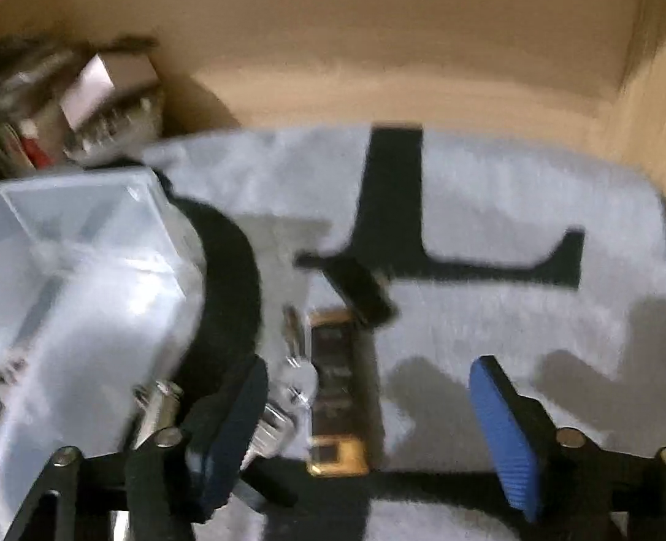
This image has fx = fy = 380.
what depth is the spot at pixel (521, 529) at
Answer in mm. The camera is 111 mm from the spot at pixel (521, 529).
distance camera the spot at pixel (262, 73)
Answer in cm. Around 30.8 cm.
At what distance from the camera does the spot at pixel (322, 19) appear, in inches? 10.3 in, roughly.
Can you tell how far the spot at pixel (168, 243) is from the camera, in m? Approximately 0.189 m.
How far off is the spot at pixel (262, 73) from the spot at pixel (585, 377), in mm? I'd say 338 mm.
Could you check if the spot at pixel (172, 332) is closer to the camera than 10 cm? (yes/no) no
